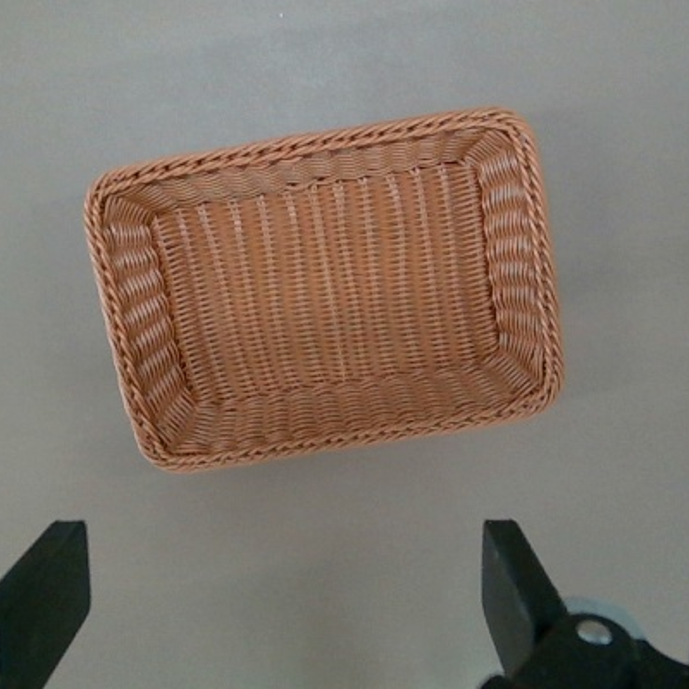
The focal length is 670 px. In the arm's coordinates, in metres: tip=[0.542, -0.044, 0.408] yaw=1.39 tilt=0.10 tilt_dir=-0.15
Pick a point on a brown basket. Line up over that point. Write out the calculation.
Brown basket: pixel (336, 288)
Where the gripper would land: (315, 267)
Gap right in the picture ≈ 0.019 m
Gap up in the picture ≈ -0.019 m
Picture right, in the arm's axes = (cos(yaw), sin(yaw)) = (cos(1.39), sin(1.39)) = (0.180, 0.984)
Picture up, in the arm's axes = (-sin(yaw), cos(yaw)) = (-0.984, 0.180)
Move = gap right · picture right + gap up · picture up = 0.019 · (0.180, 0.984) + (-0.019) · (-0.984, 0.180) = (0.022, 0.015) m
New position = tip + move = (0.542, -0.044) + (0.022, 0.015) = (0.564, -0.029) m
Length of the move = √(0.022² + 0.015²) = 0.027 m
Already lined up (within 0.02 m)? 0.027 ≥ 0.02, so no
